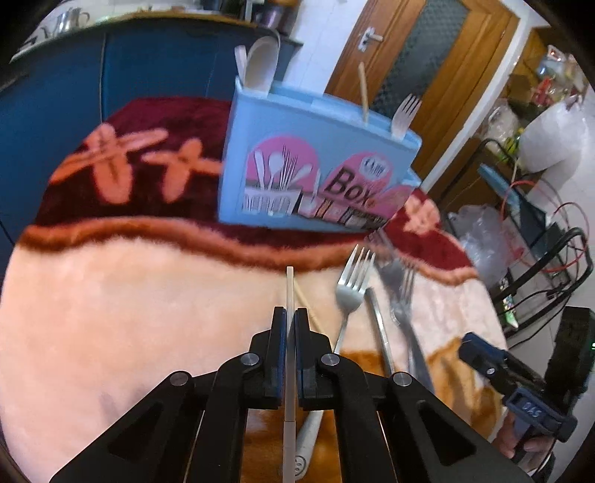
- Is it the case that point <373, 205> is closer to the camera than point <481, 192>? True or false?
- True
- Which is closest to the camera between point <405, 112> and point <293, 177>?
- Point <293, 177>
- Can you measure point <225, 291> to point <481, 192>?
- 0.89 m
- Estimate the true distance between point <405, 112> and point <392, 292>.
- 0.18 m
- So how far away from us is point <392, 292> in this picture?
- 0.19 m
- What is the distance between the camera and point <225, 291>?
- 0.14 m
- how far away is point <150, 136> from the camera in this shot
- 0.22 m
